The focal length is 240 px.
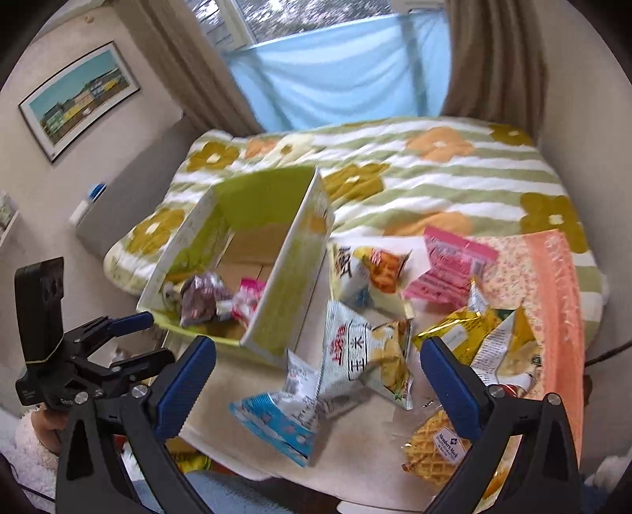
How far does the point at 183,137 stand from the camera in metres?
1.243

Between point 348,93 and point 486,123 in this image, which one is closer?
point 486,123

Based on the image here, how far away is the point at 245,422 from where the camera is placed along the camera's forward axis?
0.758ft

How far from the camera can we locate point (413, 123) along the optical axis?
88.5cm

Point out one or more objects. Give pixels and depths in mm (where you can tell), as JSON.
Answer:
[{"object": "green cardboard box", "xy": [276, 300], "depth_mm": 272}, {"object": "flowered green-striped quilt", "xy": [434, 166], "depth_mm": 712}, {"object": "waffle pack", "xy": [434, 446], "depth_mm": 163}, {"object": "pink pack", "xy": [446, 269], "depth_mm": 259}, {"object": "orange patterned cloth", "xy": [560, 300]}, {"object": "blue-and-white packet", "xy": [276, 414], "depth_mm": 223}]

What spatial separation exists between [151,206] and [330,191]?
1025mm

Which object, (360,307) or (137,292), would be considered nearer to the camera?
(360,307)

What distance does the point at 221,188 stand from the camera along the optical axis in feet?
1.510

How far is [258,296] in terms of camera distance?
35.4cm

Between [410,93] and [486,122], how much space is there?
0.475m

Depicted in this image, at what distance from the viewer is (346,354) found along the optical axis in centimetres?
22.3

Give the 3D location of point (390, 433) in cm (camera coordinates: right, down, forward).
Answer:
(8.7, 19.4, 22.7)

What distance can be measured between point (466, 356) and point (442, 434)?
0.083 metres

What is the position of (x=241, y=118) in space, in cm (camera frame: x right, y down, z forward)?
(-50.1, -99.5, 132.3)

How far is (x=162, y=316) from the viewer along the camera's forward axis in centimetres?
34.6

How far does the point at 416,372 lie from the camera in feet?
0.801

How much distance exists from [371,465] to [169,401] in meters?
0.262

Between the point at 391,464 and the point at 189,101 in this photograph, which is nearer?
the point at 391,464
